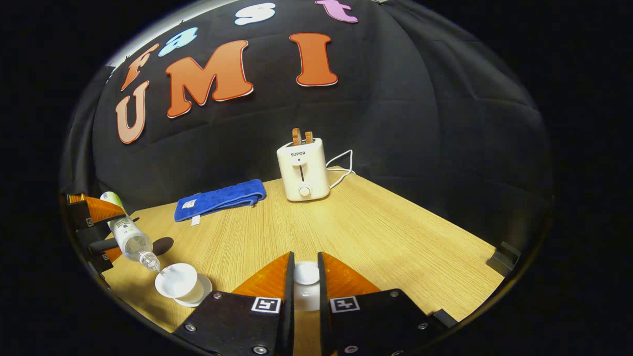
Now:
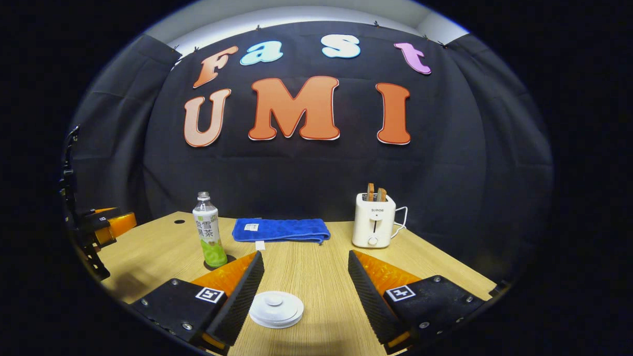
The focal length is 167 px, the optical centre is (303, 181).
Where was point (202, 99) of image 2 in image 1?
[128, 97]
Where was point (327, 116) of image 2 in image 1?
[237, 74]
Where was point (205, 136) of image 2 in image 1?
[134, 130]
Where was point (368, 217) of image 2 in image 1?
[290, 164]
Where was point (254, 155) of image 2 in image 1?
[177, 132]
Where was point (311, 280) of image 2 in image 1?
[235, 246]
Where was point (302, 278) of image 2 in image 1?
[227, 245]
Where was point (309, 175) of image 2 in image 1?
[231, 137]
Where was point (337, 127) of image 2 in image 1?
[249, 81]
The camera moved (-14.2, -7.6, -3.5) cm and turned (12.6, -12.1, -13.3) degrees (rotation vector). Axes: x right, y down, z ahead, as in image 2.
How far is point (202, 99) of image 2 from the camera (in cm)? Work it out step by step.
In image 1: (128, 97)
Lens distortion: too large to triangulate
Estimated depth ≈ 64.5 cm
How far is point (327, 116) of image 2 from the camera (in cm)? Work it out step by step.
In image 1: (237, 74)
Lens distortion: too large to triangulate
Estimated depth ≈ 68.1 cm
